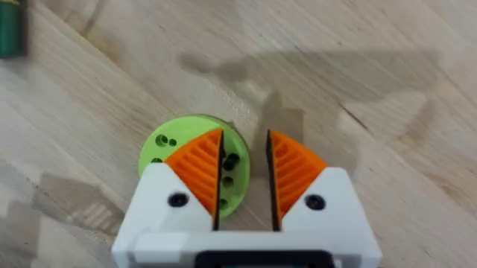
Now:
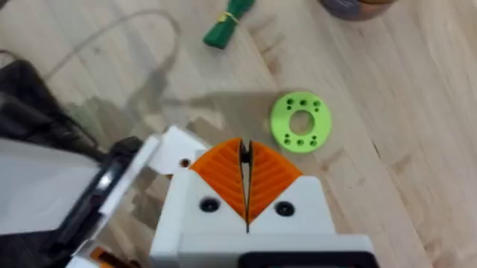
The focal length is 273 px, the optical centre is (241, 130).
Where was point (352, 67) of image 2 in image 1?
out of view
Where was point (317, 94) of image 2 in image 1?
[201, 61]
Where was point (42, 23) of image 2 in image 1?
out of view
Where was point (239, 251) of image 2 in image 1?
on the gripper
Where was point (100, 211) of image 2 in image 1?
out of view
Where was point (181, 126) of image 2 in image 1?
[24, 191]
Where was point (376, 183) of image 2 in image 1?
[375, 177]
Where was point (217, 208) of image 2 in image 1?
on the gripper
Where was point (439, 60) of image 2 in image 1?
out of view
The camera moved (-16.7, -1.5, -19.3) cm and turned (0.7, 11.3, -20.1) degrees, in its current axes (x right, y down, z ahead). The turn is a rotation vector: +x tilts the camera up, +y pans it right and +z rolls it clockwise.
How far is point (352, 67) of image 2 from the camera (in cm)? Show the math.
In image 1: out of view, so can't triangulate
Depth ≈ 40.4 cm
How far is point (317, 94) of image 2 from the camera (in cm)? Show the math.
In image 1: (201, 61)
Lens distortion: small
Corrected for the turn = (201, 61) rotated by (-0.7, -11.3, 20.1) degrees = (172, 42)
Parallax in x = 172 - 317 = -145 px
Pixels from centre = 172 - 241 = -69 px
Depth = (focal length × move right - pixels from centre × move ahead) / parallax = (273 × (-16.7) - (-69) × (-19.3)) / (-145) = (-4559.1 - 1331.7) / (-145) = -5890.8 / (-145) = 40.6 cm
